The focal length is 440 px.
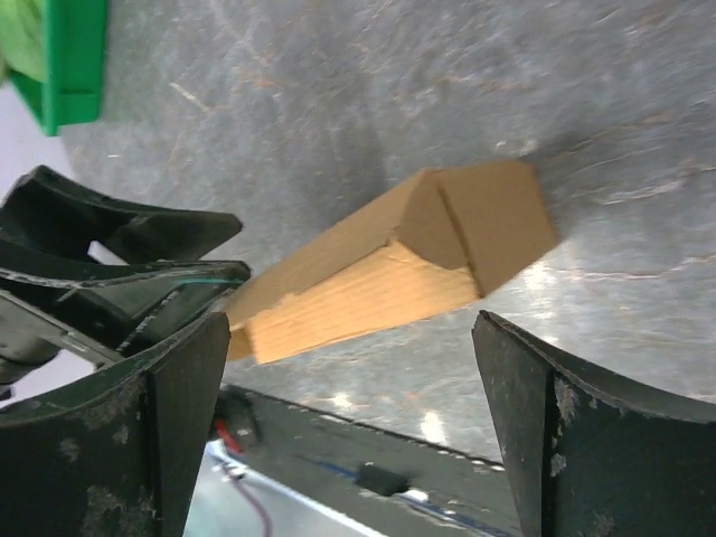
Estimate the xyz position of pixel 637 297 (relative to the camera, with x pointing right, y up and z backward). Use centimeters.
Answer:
(14.1, -1.4, -21.8)

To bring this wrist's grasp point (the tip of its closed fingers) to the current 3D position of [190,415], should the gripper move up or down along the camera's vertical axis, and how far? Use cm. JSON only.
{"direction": "down", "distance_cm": 2.1}

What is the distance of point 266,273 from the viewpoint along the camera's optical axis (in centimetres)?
23.3

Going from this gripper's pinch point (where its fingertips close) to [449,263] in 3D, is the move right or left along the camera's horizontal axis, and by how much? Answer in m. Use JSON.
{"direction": "right", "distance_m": 0.037}

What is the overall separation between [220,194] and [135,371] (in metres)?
0.351

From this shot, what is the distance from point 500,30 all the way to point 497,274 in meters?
0.132

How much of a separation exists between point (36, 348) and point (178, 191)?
266 mm

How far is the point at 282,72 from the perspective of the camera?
1.066ft

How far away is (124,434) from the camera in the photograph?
84 millimetres

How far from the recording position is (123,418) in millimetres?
83

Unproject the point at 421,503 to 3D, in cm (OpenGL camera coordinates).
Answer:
(5.4, -19.6, -36.2)

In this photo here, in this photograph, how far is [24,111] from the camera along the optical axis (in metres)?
0.659

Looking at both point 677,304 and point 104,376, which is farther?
point 677,304

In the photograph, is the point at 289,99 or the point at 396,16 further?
the point at 289,99

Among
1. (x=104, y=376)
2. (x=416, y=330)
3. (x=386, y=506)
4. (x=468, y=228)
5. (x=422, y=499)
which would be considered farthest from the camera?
(x=386, y=506)

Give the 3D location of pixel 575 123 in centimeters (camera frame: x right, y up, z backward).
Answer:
(10.8, 7.1, -21.3)

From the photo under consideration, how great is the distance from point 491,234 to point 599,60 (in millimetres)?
99

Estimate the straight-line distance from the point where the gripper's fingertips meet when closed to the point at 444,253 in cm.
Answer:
4.4

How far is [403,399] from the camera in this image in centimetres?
34.4

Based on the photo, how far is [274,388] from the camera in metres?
0.462

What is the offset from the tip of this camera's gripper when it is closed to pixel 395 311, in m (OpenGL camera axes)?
(0.019, 0.000, -0.034)

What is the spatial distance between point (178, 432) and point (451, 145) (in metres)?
0.213

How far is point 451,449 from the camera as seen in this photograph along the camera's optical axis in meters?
0.328

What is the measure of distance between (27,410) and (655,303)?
0.247m

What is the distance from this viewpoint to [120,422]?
0.269 ft

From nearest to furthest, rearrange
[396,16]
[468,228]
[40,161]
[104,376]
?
[104,376]
[468,228]
[396,16]
[40,161]

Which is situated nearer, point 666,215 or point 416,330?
point 666,215
